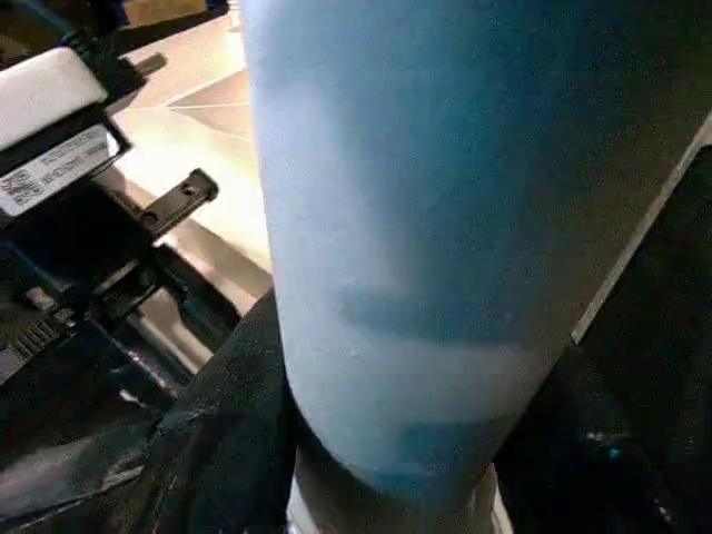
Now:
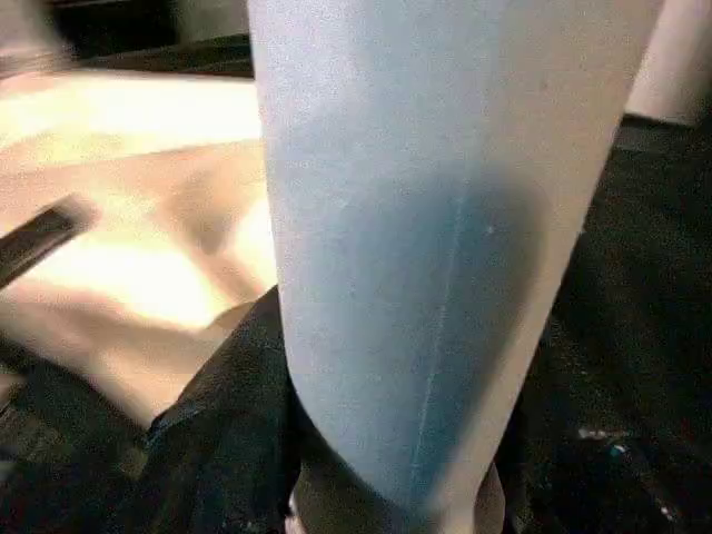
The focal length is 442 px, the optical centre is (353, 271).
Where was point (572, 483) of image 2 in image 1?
on the gripper
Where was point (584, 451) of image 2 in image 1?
on the gripper
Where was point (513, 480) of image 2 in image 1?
on the gripper
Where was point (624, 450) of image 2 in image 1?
on the gripper
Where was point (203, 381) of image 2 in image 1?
on the gripper
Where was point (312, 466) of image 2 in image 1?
on the gripper
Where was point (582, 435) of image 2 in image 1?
on the gripper
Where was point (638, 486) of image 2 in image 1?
on the gripper
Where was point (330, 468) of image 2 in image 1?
on the gripper
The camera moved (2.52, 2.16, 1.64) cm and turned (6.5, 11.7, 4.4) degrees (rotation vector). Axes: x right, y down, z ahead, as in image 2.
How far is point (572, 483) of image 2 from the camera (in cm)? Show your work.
In image 1: it moves with the camera, so can't triangulate
Estimated depth ~ 6.1 cm
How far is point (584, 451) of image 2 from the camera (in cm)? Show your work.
In image 1: it moves with the camera, so can't triangulate
Estimated depth ~ 6.0 cm
